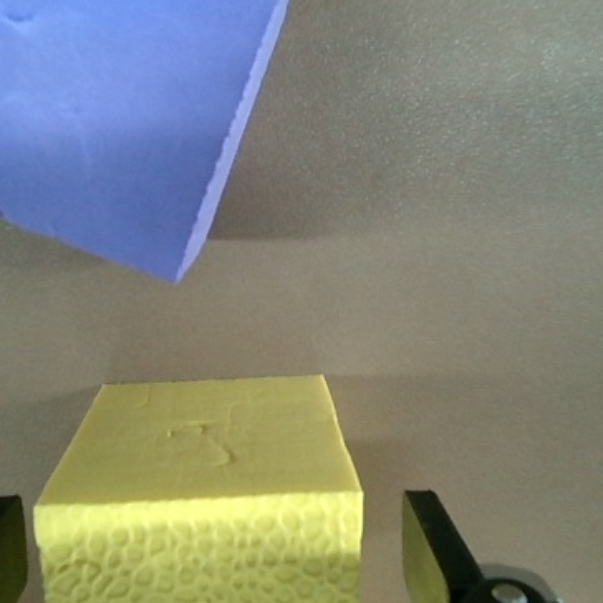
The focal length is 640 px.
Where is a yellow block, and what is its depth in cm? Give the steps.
Location: (199, 509)
Edges: (35, 520), (361, 520)
Span in pixels = 361 - 35 = 326 px
Real span ≈ 5.9 cm
Depth = focal length * real span / span in pixels = 640 * 5.9 / 326 = 11.6 cm
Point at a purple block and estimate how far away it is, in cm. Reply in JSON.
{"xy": [82, 20], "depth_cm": 10.0}
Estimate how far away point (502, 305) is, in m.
0.172
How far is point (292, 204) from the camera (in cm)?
16.6
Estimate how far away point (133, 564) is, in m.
0.117
